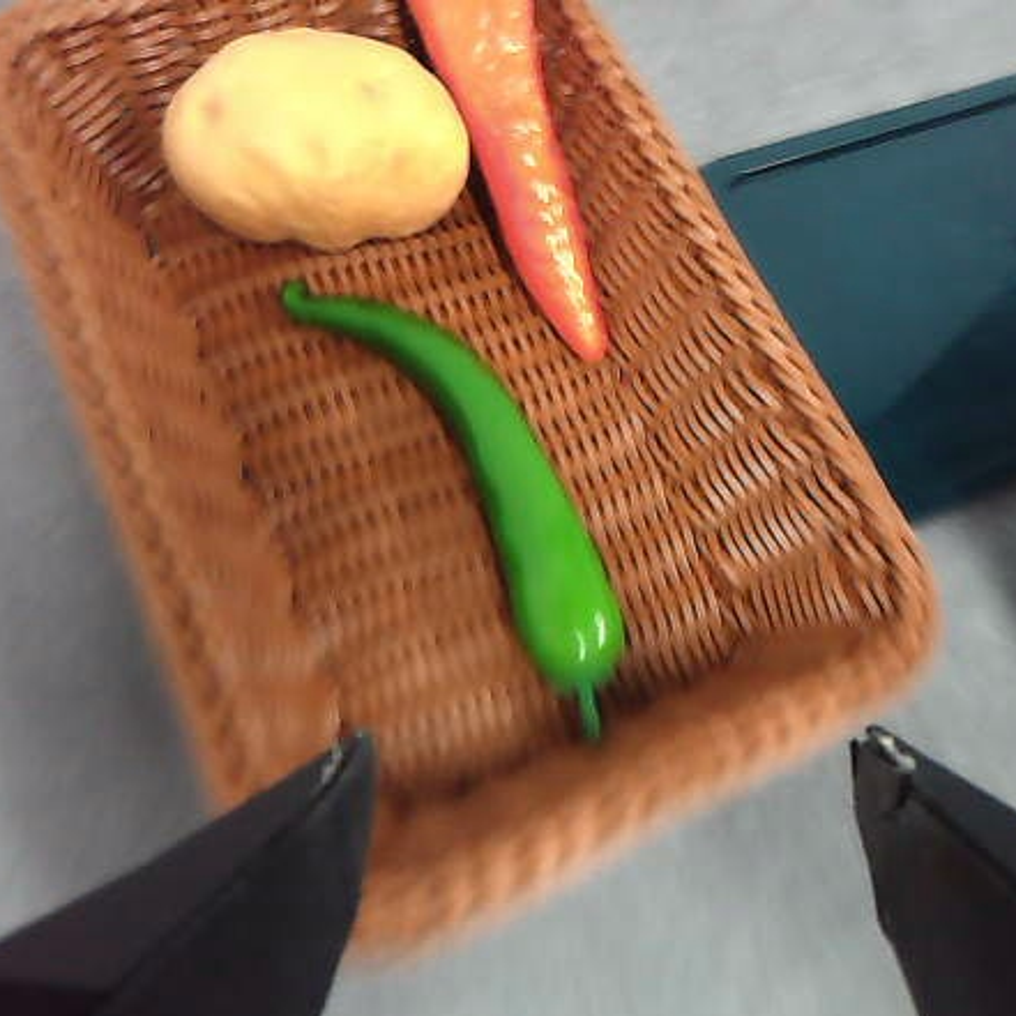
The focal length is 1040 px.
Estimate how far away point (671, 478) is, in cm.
34.9
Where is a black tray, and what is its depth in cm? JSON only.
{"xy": [1014, 266], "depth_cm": 42.1}
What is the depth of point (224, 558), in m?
0.283
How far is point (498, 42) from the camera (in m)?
0.336
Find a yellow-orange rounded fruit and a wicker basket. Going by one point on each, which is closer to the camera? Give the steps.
Yellow-orange rounded fruit: at (312, 137), depth ~ 31.3 cm
Wicker basket: at (93, 438), depth ~ 27.0 cm
Comparison: 27.0 < 31.3
Closer to the camera: wicker basket
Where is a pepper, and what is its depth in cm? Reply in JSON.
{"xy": [521, 494], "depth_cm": 30.7}
